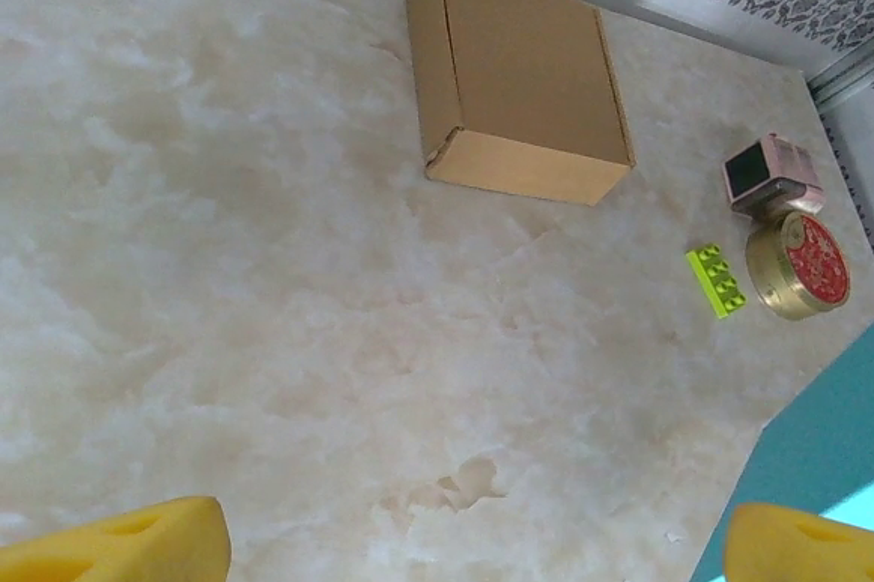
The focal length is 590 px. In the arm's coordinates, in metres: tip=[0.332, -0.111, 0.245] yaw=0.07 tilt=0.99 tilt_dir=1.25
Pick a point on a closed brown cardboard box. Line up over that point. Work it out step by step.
Closed brown cardboard box: pixel (519, 77)
Going straight down, the gripper lands at: (227, 563)
Offset right in the picture: about 0.129 m
Offset up in the picture: about 0.316 m
Picture right, in the arm's axes = (cos(yaw), sin(yaw)) = (cos(0.07), sin(0.07)) = (0.998, 0.070)
Picture up, in the arm's axes = (-sin(yaw), cos(yaw)) = (-0.070, 0.998)
Move = offset right * picture right + offset up * picture up = 0.129 * (0.998, 0.070) + 0.316 * (-0.070, 0.998) = (0.107, 0.324) m
New position = tip + move = (0.332, -0.111) + (0.107, 0.324) = (0.439, 0.213) m
Distance to move = sqrt(0.107^2 + 0.324^2) = 0.341 m
Lined up before moving (within 0.02 m)? 0.341 >= 0.02, so no
